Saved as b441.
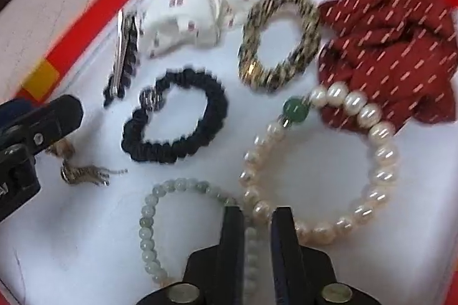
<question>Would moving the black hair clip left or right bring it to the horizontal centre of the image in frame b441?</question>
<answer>right</answer>
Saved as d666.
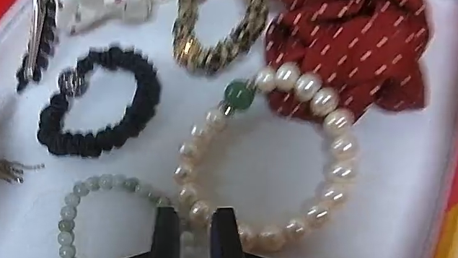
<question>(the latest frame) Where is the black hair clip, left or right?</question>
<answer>left</answer>
